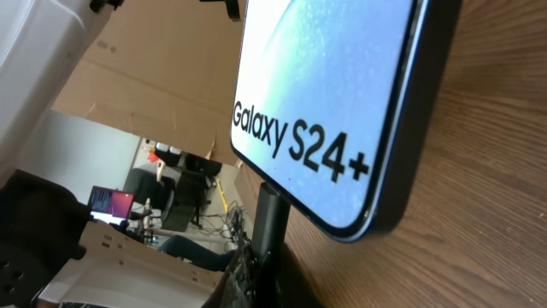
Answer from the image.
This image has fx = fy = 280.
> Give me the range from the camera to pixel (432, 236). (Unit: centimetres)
31.9 cm
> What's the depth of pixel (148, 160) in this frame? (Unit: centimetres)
363.9 cm
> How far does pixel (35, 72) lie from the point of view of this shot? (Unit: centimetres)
18.4 cm
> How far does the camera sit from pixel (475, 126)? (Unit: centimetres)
31.3 cm
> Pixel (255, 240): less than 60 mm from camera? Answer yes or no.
no
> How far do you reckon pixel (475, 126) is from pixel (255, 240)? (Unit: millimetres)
335 mm
